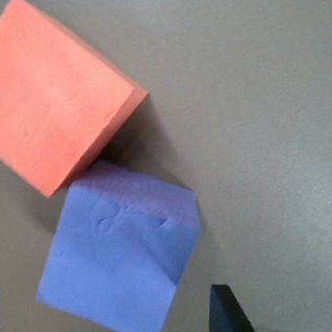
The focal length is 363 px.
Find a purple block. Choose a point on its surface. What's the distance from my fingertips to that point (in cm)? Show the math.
Where the fingertips would meet: at (104, 302), depth ≈ 16.4 cm
Purple block: at (120, 260), depth ≈ 15.7 cm
Forward = object depth − fingertip depth = 15.7 − 16.4 = -0.7 cm
Right of the fingertips ≈ 0.8 cm
Down from the fingertips ≈ -2.1 cm
Total distance = √(forward² + right² + down²) = √((-0.7)² + 0.8² + (-2.1)²) = 2.4 cm
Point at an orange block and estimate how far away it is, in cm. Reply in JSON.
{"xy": [40, 130], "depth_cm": 15.1}
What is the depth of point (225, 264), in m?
0.21
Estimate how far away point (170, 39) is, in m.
0.19
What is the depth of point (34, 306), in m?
0.24
